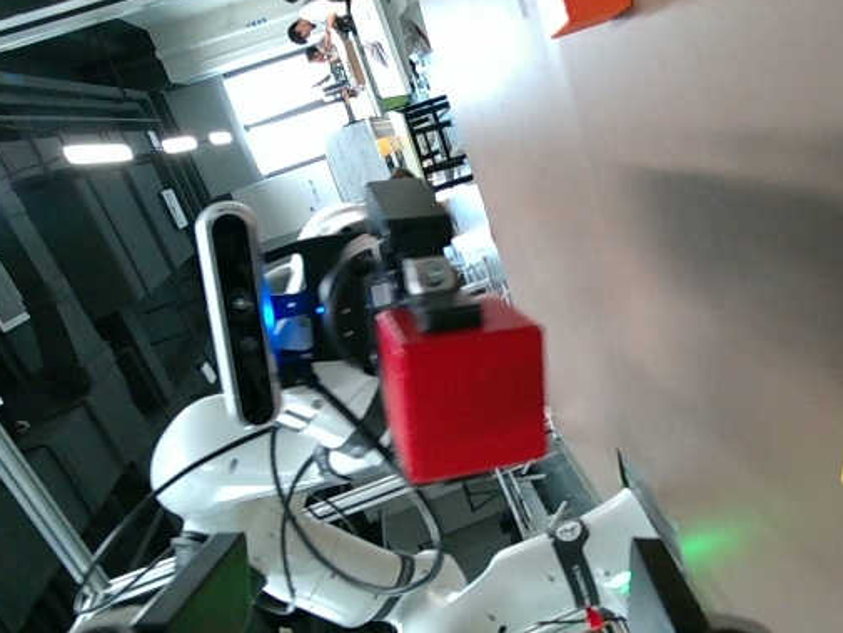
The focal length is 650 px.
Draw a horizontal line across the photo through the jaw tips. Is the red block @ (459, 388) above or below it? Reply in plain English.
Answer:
In the photo, the red block @ (459, 388) is above the jaw tips.
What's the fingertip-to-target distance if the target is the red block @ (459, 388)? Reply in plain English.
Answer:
Measured at the fingertips, my distance to the red block @ (459, 388) is 10.2 cm.
